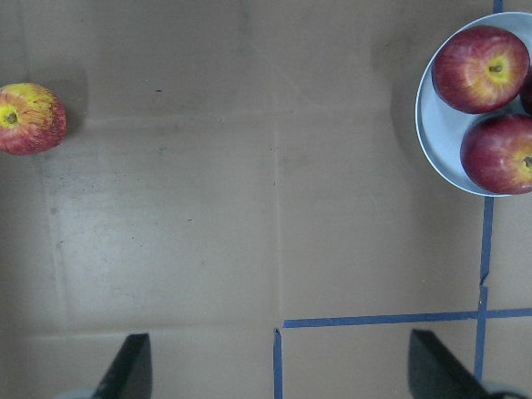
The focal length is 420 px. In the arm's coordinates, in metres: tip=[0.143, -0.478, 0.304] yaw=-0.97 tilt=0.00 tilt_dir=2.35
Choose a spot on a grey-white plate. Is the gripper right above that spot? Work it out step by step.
Grey-white plate: pixel (432, 126)
Where the gripper would land: (258, 211)
Error right in the picture ~ 0.181 m
Error up in the picture ~ 0.088 m
Picture right, in the arm's axes = (cos(yaw), sin(yaw)) = (cos(-0.97), sin(-0.97)) = (0.565, -0.825)
Picture up, in the arm's axes = (-sin(yaw), cos(yaw)) = (0.825, 0.565)
Move = error right * picture right + error up * picture up = 0.181 * (0.565, -0.825) + 0.088 * (0.825, 0.565) = (0.175, -0.100) m
New position = tip + move = (0.143, -0.478) + (0.175, -0.100) = (0.318, -0.578) m
Distance to move = sqrt(0.175**2 + (-0.100)**2) = 0.202 m
Lined up (within 0.02 m)? 0.202 >= 0.02, so no
